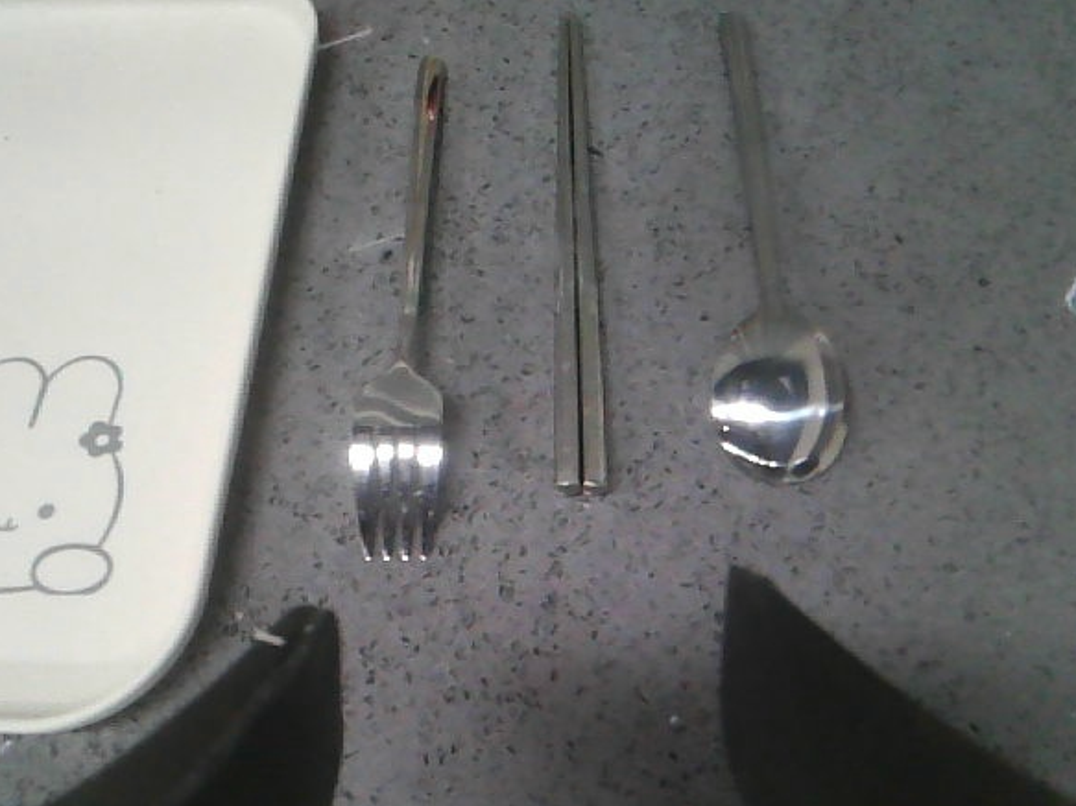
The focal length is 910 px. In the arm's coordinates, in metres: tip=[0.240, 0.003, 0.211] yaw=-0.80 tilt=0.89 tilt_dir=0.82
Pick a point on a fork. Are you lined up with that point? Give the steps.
Fork: at (405, 430)
Where the gripper would land if it went straight down: (571, 792)
Offset right in the picture ≈ -0.042 m
Offset up in the picture ≈ 0.091 m
Picture right, in the arm's axes = (cos(yaw), sin(yaw)) = (cos(-0.80), sin(-0.80)) = (0.697, -0.717)
Picture up, in the arm's axes = (-sin(yaw), cos(yaw)) = (0.717, 0.697)
Move = offset right * picture right + offset up * picture up = -0.042 * (0.697, -0.717) + 0.091 * (0.717, 0.697) = (0.036, 0.094) m
New position = tip + move = (0.240, 0.003) + (0.036, 0.094) = (0.276, 0.097) m
Distance to move = sqrt(0.036^2 + 0.094^2) = 0.101 m
Lined up (within 0.02 m)? 0.101 >= 0.02, so no
